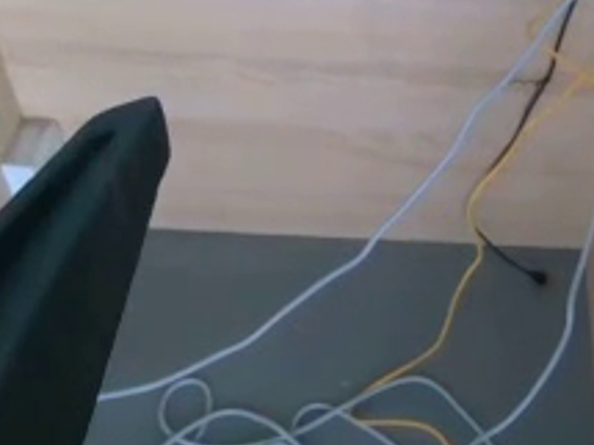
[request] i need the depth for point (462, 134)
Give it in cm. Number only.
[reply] 103.7
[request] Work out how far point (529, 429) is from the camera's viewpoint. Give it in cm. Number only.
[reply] 102.8
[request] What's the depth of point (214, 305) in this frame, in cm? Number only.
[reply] 116.1
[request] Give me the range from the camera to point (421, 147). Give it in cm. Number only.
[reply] 106.6
